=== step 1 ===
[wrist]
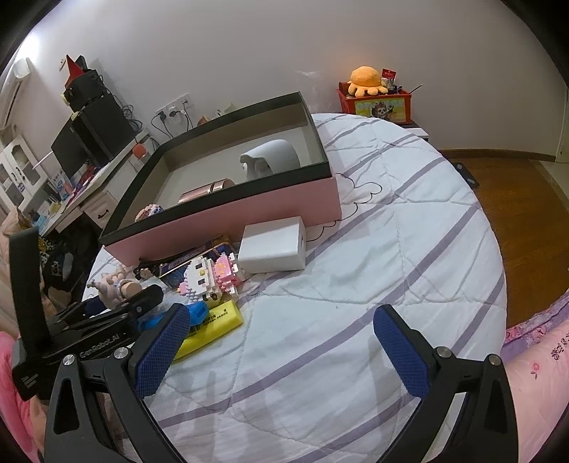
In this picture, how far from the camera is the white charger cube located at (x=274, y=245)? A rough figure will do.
17 cm.

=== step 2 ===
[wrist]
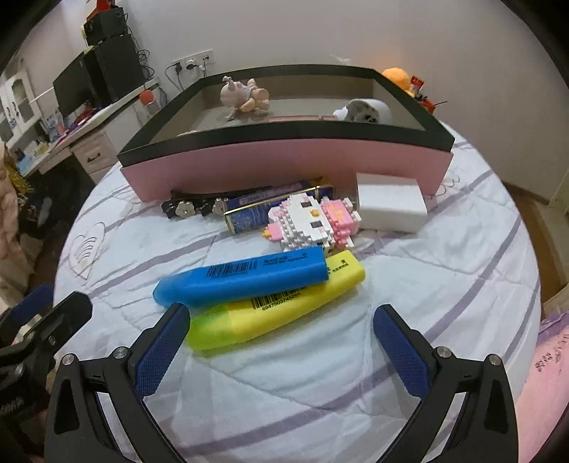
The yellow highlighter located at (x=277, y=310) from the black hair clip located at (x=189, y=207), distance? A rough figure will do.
11 cm.

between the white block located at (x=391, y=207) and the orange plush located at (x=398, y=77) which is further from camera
The orange plush.

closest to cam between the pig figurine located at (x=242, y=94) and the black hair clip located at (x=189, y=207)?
The black hair clip.

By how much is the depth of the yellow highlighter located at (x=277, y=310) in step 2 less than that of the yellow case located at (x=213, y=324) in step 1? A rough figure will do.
5 cm.

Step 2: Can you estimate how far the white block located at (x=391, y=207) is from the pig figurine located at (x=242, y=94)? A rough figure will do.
23 cm.

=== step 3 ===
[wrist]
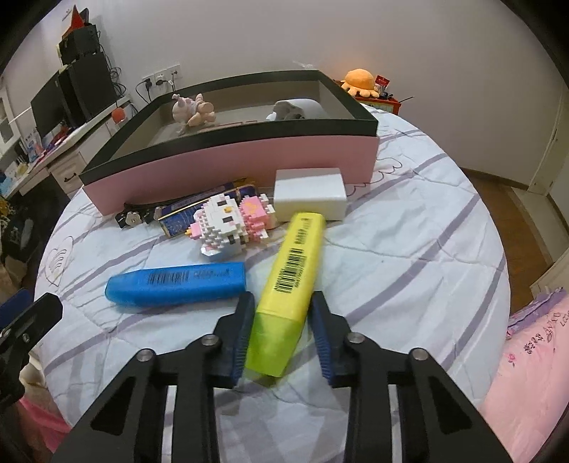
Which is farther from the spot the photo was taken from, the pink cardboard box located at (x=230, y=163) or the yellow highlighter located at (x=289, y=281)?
The pink cardboard box.

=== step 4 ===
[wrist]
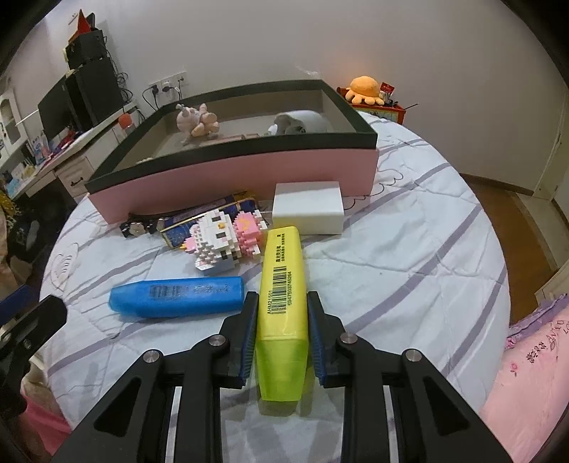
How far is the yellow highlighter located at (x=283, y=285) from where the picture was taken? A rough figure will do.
11 cm.

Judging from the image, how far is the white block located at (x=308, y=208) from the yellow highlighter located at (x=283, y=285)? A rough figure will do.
6 cm.

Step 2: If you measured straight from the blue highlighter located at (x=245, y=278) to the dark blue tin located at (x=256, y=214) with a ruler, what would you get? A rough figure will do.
6 cm.

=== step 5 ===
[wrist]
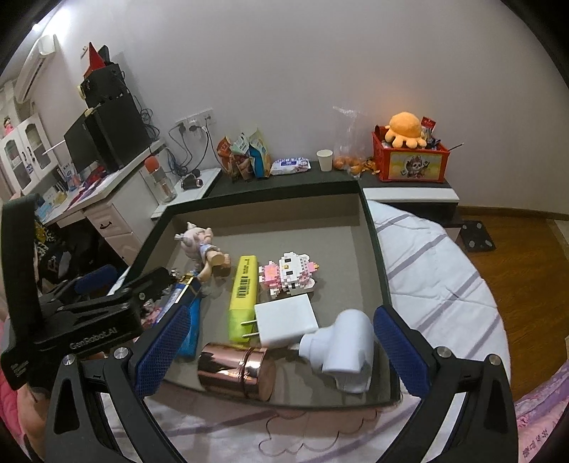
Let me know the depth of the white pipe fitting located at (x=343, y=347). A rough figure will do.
13 cm.

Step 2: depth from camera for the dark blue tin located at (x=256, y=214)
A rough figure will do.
15 cm.

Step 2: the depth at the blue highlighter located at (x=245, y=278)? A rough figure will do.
10 cm.

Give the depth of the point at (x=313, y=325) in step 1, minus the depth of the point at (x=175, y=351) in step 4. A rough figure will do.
3 cm.

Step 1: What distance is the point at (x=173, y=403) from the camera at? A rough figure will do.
12 cm.

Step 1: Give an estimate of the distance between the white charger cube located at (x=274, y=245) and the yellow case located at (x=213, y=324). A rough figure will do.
8 cm.

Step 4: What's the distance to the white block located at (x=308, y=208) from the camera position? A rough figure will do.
15 cm.

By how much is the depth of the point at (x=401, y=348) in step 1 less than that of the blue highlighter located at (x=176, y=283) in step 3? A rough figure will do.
4 cm.

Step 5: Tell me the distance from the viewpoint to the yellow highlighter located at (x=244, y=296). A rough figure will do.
21 cm.

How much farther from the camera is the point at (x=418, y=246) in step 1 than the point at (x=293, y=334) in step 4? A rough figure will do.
5 cm.

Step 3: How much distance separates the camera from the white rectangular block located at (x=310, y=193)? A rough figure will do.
14 cm.

